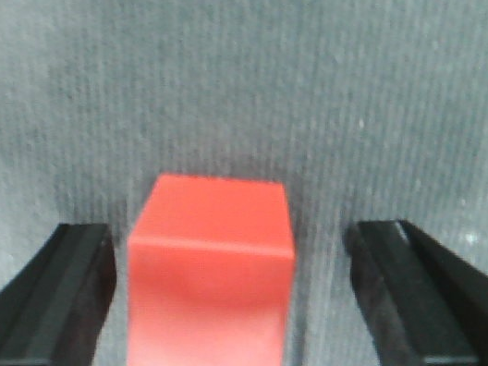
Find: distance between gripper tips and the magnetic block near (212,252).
around 3.2 cm
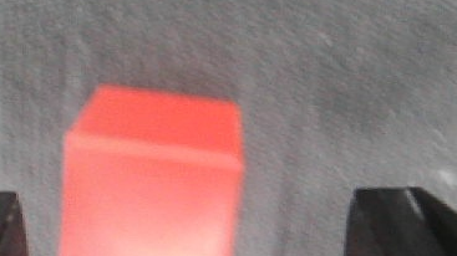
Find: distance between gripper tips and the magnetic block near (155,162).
around 1.5 cm
